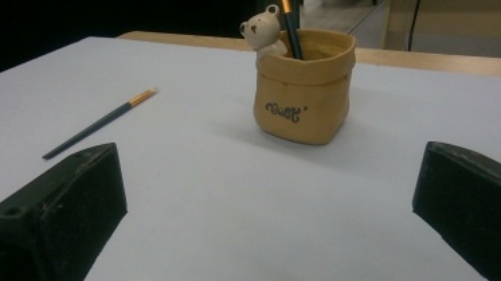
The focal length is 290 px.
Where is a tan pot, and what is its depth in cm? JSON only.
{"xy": [302, 86], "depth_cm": 22.0}
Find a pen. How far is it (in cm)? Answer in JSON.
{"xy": [290, 24], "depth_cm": 25.1}
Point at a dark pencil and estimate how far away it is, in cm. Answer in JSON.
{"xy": [114, 114], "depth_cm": 33.9}
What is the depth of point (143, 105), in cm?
35.6
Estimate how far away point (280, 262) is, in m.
0.17
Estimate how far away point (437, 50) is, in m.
1.88
